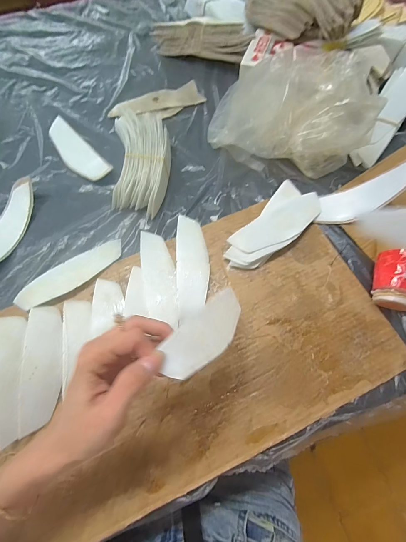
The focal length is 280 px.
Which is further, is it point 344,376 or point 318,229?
point 318,229

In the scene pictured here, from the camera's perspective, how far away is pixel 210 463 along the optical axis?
302 mm

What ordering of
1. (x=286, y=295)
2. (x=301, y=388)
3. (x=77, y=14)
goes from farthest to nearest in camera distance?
(x=77, y=14) > (x=286, y=295) > (x=301, y=388)

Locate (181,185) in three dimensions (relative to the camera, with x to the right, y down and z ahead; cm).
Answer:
(-3.4, -14.1, 45.0)

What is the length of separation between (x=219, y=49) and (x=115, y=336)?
561 millimetres

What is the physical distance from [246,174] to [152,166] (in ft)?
0.502

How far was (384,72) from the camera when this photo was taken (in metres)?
0.484

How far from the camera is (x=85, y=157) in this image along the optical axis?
1.518 feet

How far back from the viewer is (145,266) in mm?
381

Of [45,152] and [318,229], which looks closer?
[318,229]

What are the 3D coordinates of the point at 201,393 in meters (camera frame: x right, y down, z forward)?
(-0.001, 0.147, 0.330)

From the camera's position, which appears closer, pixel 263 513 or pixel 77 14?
pixel 263 513

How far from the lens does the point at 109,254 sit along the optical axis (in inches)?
15.93

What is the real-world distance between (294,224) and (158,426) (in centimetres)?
31.3

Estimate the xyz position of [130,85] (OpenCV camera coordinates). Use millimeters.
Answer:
(-141, -361, 537)

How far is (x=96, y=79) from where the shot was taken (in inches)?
21.47

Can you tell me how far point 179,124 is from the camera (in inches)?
19.57

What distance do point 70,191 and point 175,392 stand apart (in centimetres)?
34.8

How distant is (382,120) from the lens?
45.2 centimetres

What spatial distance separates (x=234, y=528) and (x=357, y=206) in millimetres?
462

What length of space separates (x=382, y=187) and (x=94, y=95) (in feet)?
1.742

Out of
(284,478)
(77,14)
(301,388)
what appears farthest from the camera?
(77,14)

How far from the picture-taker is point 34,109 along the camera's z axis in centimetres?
51.4
